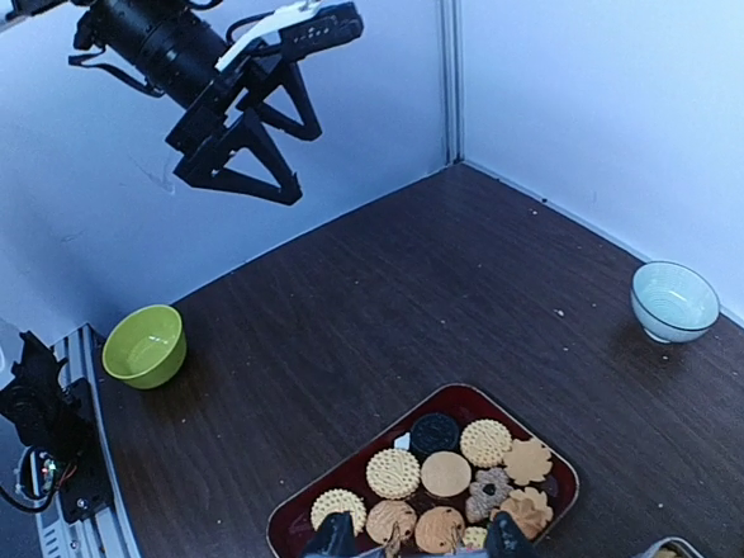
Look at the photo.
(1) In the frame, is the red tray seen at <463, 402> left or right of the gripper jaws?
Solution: Right.
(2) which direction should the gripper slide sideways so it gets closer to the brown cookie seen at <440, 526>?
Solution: Right.
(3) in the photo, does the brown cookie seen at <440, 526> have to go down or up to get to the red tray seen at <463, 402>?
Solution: Up.
